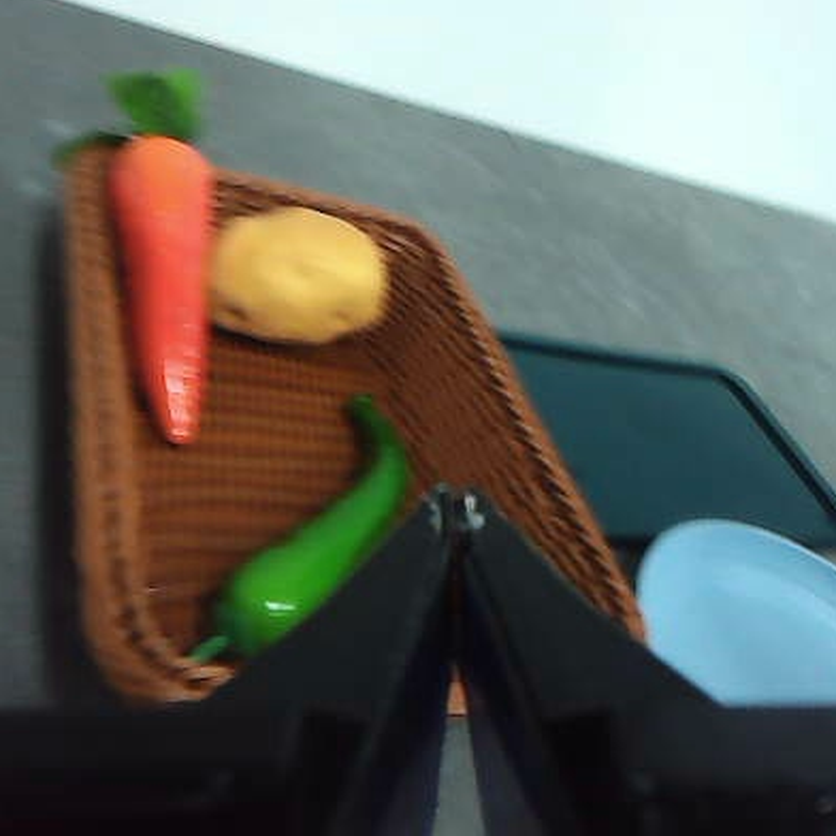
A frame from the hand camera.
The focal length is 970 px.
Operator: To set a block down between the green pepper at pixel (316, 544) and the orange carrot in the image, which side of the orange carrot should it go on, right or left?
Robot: right
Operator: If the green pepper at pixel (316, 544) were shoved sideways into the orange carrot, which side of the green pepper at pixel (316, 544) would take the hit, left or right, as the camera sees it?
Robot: left
